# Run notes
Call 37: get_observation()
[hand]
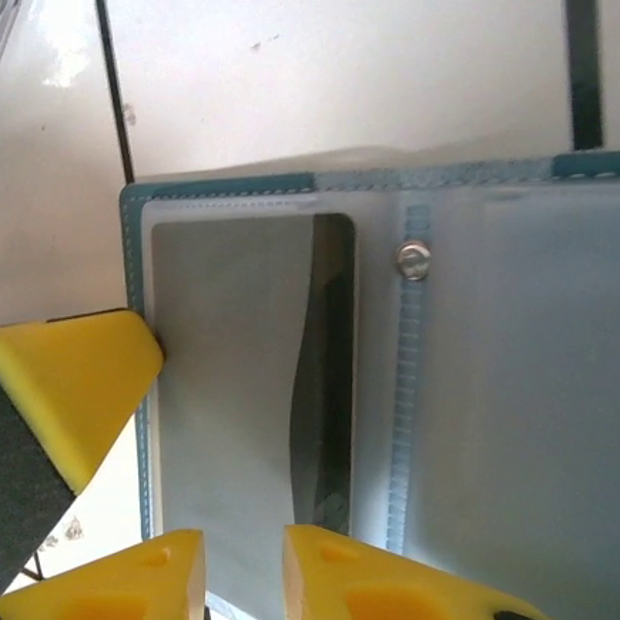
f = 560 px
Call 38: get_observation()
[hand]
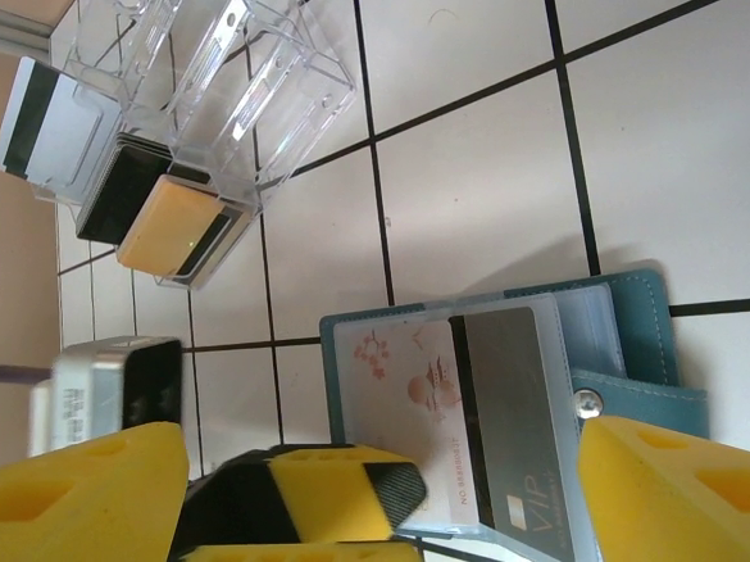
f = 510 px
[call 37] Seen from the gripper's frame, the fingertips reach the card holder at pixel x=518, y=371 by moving 4.4 cm right, 2.8 cm up and 1.2 cm forward.
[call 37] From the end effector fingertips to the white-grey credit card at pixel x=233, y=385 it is 4.2 cm.
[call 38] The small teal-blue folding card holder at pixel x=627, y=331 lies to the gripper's right.
